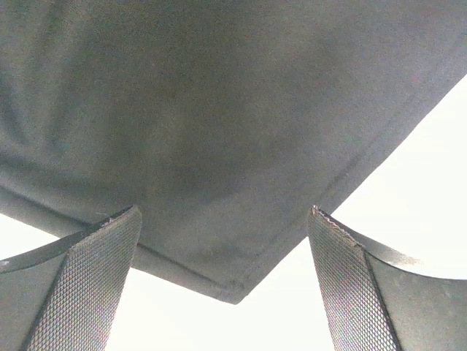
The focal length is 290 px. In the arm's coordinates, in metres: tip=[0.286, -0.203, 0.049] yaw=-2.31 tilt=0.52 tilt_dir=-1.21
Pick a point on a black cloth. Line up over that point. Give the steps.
Black cloth: at (220, 116)
Where the gripper would land: (209, 180)
Error right in the picture ≈ 0.007 m
Error up in the picture ≈ 0.041 m
Picture right, in the arm's axes = (cos(yaw), sin(yaw)) = (cos(-2.31), sin(-2.31)) = (-0.674, -0.739)
Picture up, in the arm's axes = (-sin(yaw), cos(yaw)) = (0.739, -0.674)
Move = error right * picture right + error up * picture up = 0.007 * (-0.674, -0.739) + 0.041 * (0.739, -0.674) = (0.026, -0.033) m
Goal = tip + move = (0.286, -0.203) + (0.026, -0.033) = (0.312, -0.236) m
Length of the move = sqrt(0.026^2 + (-0.033)^2) = 0.042 m
Lined up already (within 0.02 m)? 0.042 >= 0.02, so no
